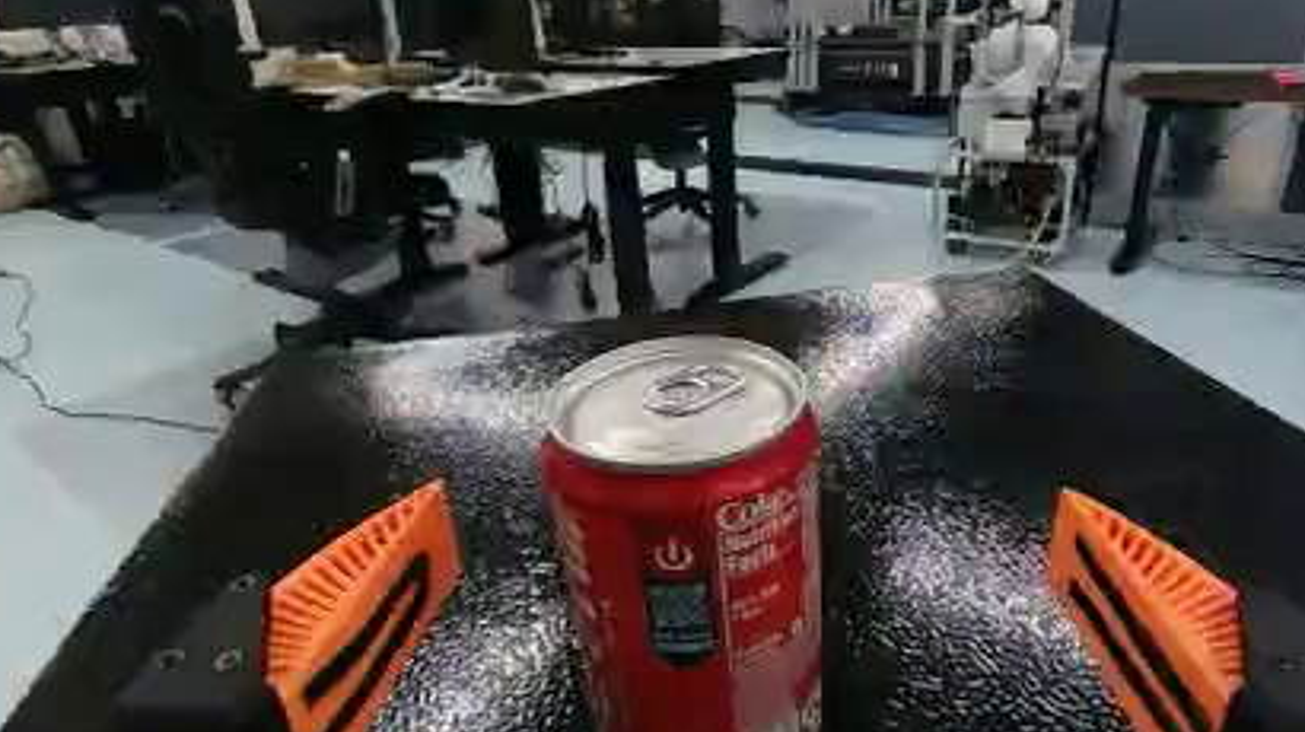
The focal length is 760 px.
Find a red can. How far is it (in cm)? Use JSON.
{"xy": [679, 450], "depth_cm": 14.5}
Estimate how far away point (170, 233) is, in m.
3.684
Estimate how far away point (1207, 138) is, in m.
2.984
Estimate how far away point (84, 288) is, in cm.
297.8
